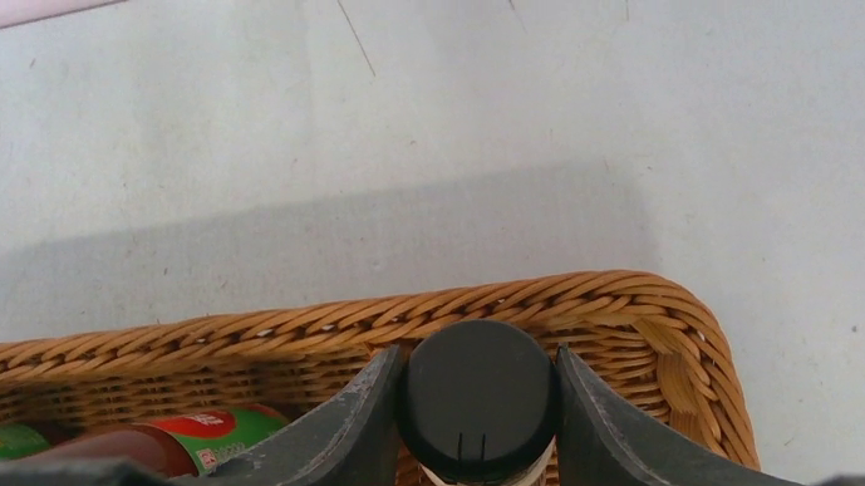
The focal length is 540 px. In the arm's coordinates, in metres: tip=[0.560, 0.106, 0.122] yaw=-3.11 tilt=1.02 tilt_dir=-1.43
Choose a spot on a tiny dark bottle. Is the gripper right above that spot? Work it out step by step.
Tiny dark bottle: at (478, 407)
Where the gripper would land: (479, 362)
Error right in the picture ≈ 0.007 m
Error up in the picture ≈ -0.009 m
Picture right, in the arm's axes = (cos(yaw), sin(yaw)) = (cos(-3.11), sin(-3.11)) = (-1.000, -0.032)
Picture up, in the arm's axes = (-sin(yaw), cos(yaw)) = (0.032, -1.000)
Move = error right × picture right + error up × picture up = 0.007 × (-1.000, -0.032) + (-0.009) × (0.032, -1.000) = (-0.007, 0.009) m
New position = tip + move = (0.560, 0.106) + (-0.007, 0.009) = (0.553, 0.115) m
Length of the move = √((-0.007)² + 0.009²) = 0.011 m
Lined up (within 0.02 m)? 0.011 < 0.02, so yes
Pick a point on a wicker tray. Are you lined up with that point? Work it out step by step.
Wicker tray: at (652, 315)
Where the gripper would land: (479, 362)
Error right in the picture ≈ 0.053 m
Error up in the picture ≈ 0.016 m
Picture right, in the arm's axes = (cos(yaw), sin(yaw)) = (cos(-3.11), sin(-3.11)) = (-1.000, -0.032)
Picture up, in the arm's axes = (-sin(yaw), cos(yaw)) = (0.032, -1.000)
Move = error right × picture right + error up × picture up = 0.053 × (-1.000, -0.032) + 0.016 × (0.032, -1.000) = (-0.052, -0.018) m
New position = tip + move = (0.560, 0.106) + (-0.052, -0.018) = (0.508, 0.088) m
Length of the move = √((-0.052)² + (-0.018)²) = 0.055 m
Lined up (within 0.02 m)? 0.055 ≥ 0.02, so no
